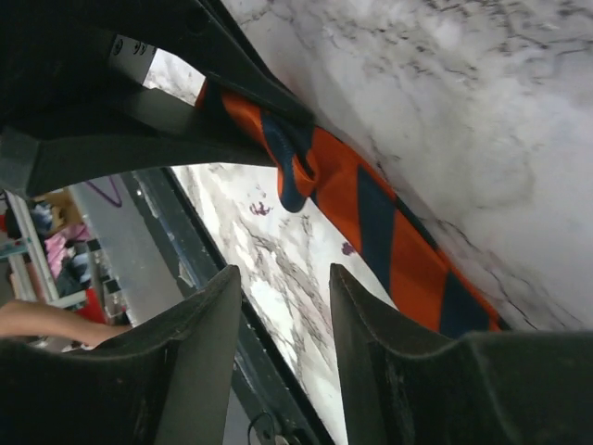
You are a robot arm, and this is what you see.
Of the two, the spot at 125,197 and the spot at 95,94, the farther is the spot at 125,197.
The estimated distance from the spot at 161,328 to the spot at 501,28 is 13 centimeters.
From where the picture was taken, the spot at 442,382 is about 4 centimeters away.
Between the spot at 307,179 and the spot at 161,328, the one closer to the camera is the spot at 161,328.
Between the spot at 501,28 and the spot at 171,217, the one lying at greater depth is the spot at 171,217.
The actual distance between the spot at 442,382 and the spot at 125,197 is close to 56 centimeters.
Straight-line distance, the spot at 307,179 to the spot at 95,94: 9 centimeters.
